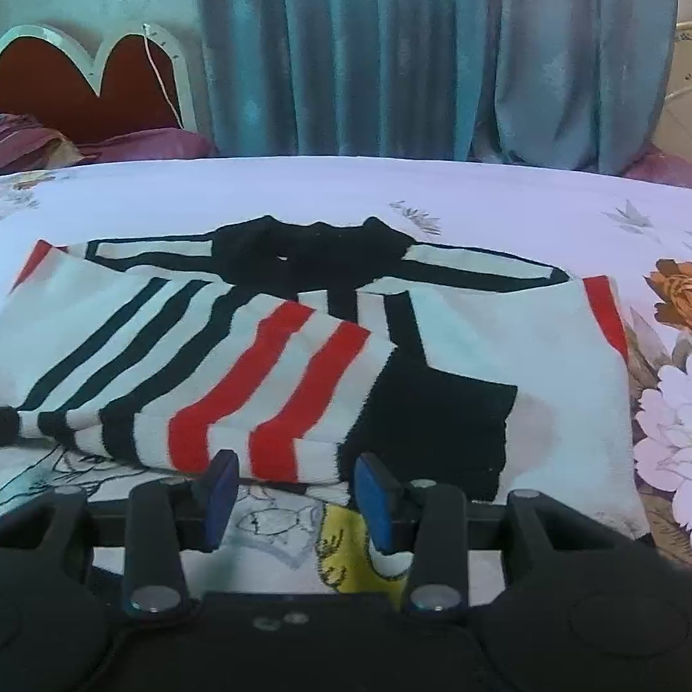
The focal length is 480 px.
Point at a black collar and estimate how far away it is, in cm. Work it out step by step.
Location: (263, 255)
Opposite edges: (212, 256), (401, 258)
Span in the image = sqrt((401 - 212)^2 + (258 - 256)^2) = 189 px
True span ≈ 14.4 cm
Depth = focal length * true span / span in the image = 480 * 14.4 / 189 = 36.6 cm
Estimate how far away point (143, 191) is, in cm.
48.5
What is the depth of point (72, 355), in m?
0.28
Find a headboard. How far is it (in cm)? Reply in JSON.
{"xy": [40, 73], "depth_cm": 146.4}
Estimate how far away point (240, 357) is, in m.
0.26
